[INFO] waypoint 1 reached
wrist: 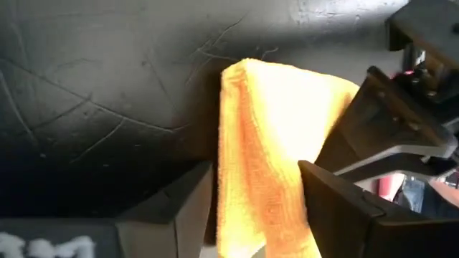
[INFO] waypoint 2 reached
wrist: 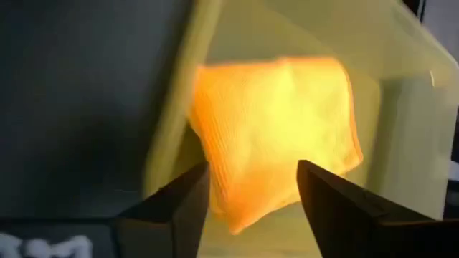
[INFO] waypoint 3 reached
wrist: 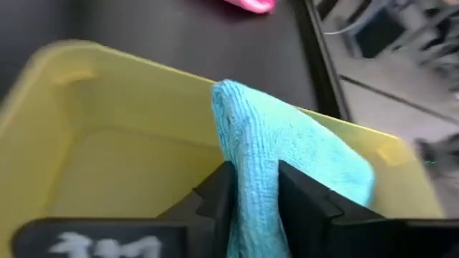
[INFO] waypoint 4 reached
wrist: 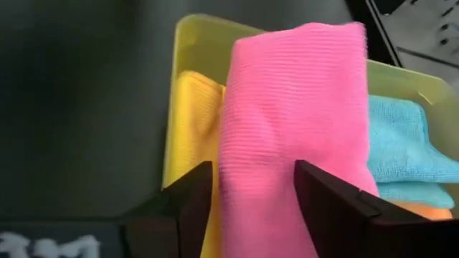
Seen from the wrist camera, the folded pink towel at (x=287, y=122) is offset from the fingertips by 0.7 in to the right.
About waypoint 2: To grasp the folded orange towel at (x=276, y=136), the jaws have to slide right.
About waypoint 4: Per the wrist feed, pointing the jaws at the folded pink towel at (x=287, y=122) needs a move up.
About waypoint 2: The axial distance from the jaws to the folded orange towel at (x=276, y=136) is 1.7 in.
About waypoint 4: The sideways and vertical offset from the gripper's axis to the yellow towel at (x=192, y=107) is 1.3 in to the left and 0.8 in up.
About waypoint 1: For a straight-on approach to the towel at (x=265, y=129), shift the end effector 0.2 in to the right and 0.8 in up.
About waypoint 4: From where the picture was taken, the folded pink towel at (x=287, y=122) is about 4.4 in away.
